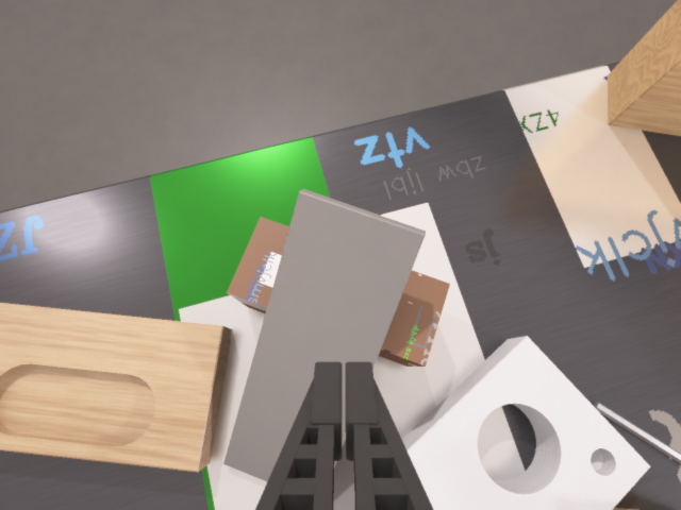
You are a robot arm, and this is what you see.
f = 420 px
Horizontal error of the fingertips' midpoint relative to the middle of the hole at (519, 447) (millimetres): 69 millimeters
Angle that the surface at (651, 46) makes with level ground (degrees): 90 deg
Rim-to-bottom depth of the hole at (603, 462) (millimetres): 7 millimeters
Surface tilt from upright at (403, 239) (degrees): 57 deg
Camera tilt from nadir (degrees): 15 deg
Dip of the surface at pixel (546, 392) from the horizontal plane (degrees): 0 deg
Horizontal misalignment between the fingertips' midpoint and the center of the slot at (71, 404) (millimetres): 101 millimeters
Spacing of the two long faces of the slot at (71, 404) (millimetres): 25 millimeters
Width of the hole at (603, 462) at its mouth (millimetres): 9 millimeters
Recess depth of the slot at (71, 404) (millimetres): 5 millimeters
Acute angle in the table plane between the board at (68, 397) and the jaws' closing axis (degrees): 6 deg
